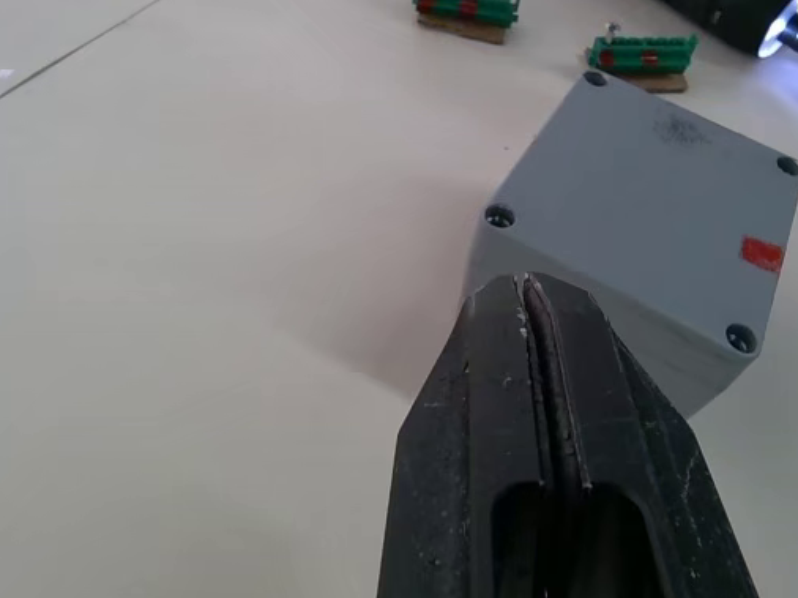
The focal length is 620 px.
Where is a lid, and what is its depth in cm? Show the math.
Location: (652, 183)
Opposite edges: (537, 140), (781, 266)
Size in pixels = √((781 − 537)² + (266 − 140)²) = 275 px
Physical size ≈ 6.8 cm
Depth = focal length × physical size / size in pixels = 620 × 6.8 / 275 = 15.3 cm
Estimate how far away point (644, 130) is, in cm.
17.4
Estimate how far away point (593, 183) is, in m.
0.16
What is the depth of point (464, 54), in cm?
27.0
